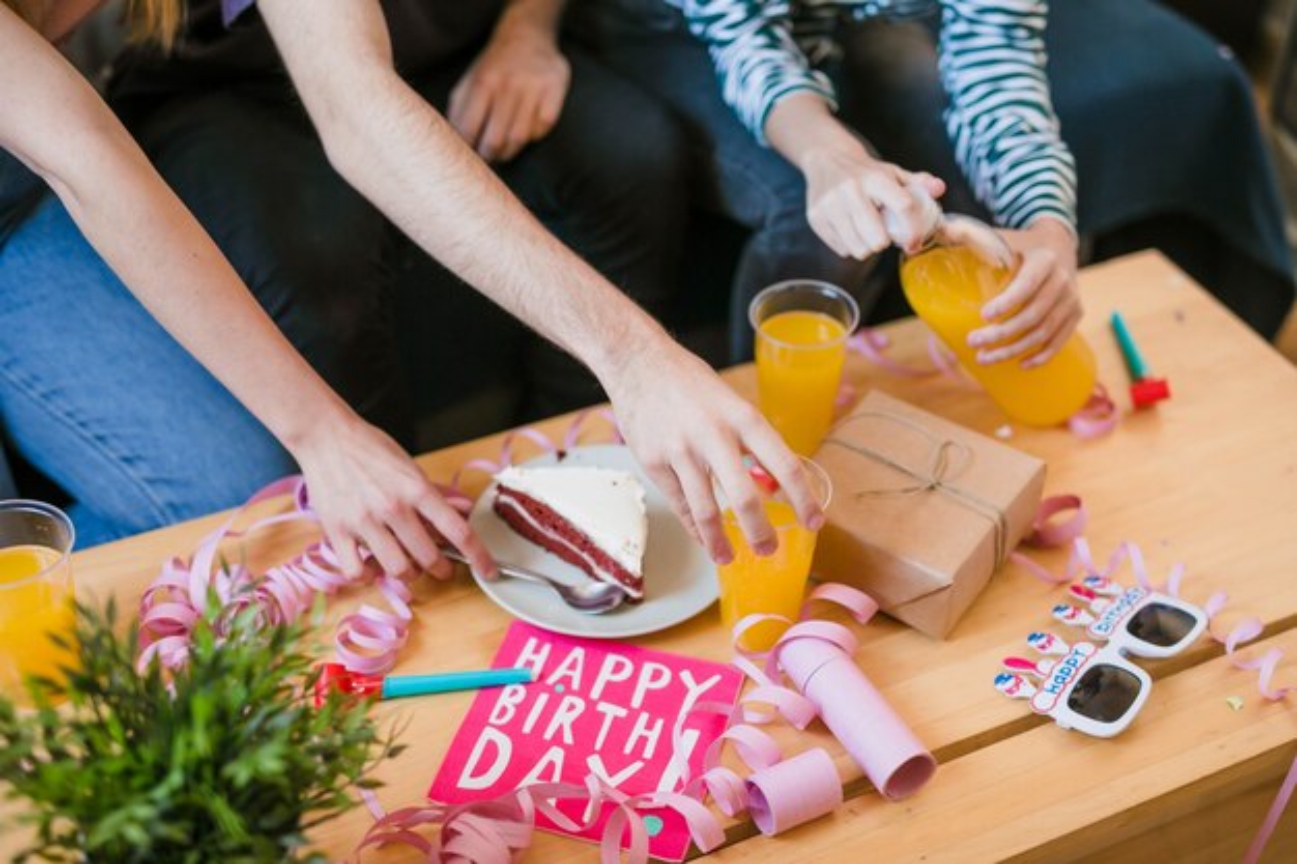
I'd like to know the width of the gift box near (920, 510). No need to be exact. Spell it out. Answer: sixteen centimetres
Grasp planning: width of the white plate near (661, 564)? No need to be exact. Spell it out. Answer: seventeen centimetres
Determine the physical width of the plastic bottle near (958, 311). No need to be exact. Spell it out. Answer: eight centimetres
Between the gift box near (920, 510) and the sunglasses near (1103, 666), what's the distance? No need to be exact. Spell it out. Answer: sixteen centimetres
